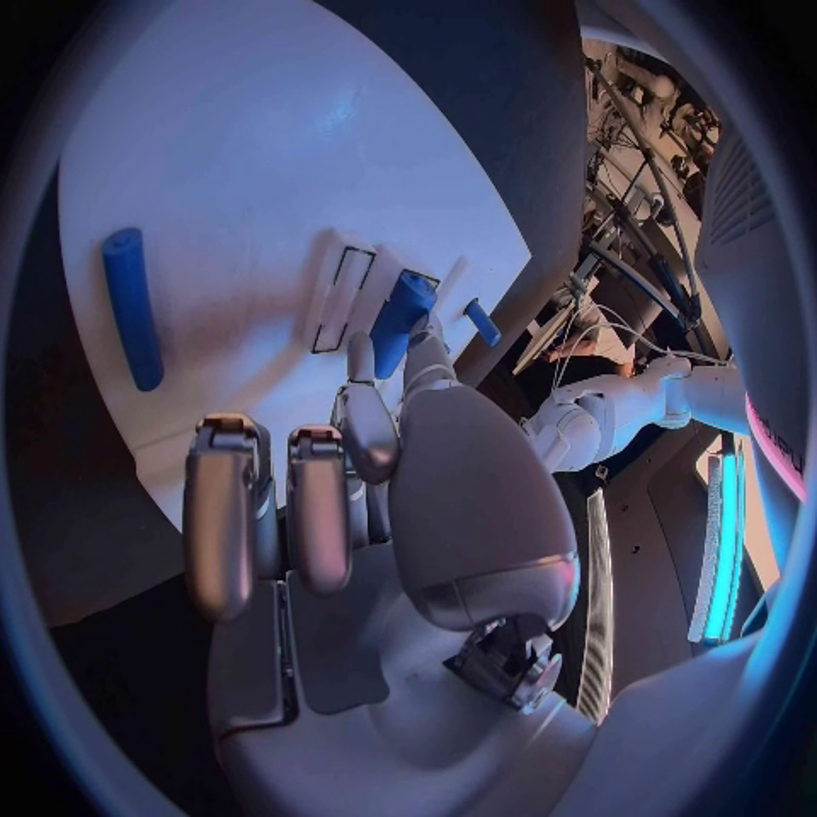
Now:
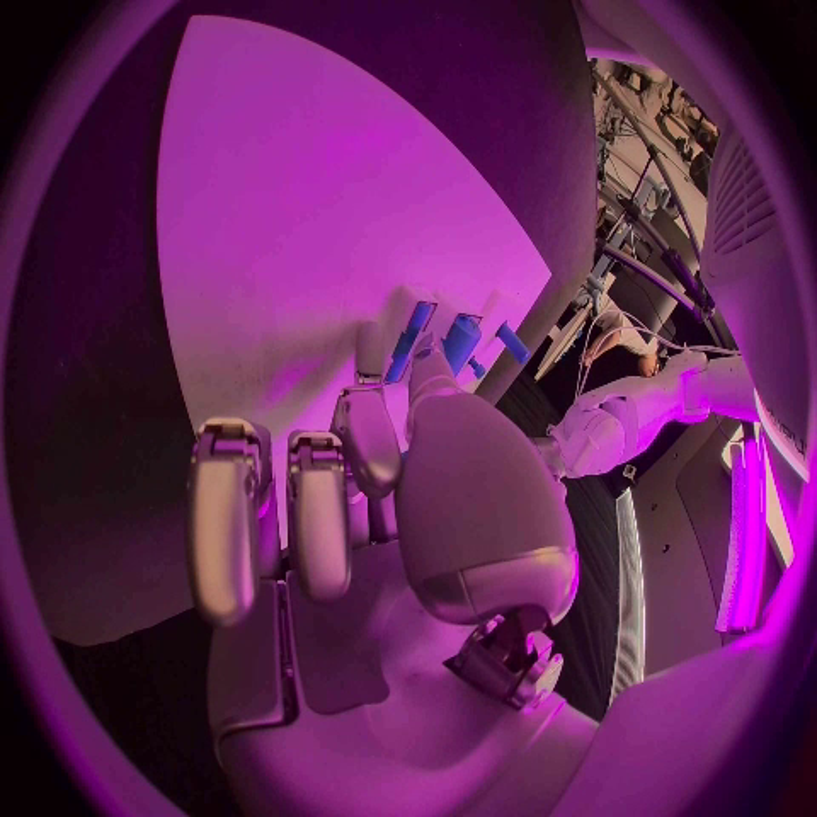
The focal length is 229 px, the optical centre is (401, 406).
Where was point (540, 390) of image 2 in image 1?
[516, 384]
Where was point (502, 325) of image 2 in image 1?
[472, 303]
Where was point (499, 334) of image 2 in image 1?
[468, 312]
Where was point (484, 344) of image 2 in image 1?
[449, 319]
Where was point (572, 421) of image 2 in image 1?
[546, 414]
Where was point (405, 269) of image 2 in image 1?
[340, 210]
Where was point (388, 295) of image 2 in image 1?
[319, 240]
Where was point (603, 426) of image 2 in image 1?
[577, 422]
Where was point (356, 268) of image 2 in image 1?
[274, 202]
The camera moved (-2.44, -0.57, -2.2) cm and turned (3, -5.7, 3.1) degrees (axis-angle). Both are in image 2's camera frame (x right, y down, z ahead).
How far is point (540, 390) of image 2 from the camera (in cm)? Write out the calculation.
Same point in image 1: (516, 384)
Lens distortion: too large to triangulate
Depth by eye ~ 230.1 cm
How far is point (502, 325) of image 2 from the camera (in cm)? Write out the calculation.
Same point in image 1: (472, 303)
Lens distortion: too large to triangulate
Depth by eye ~ 24.6 cm
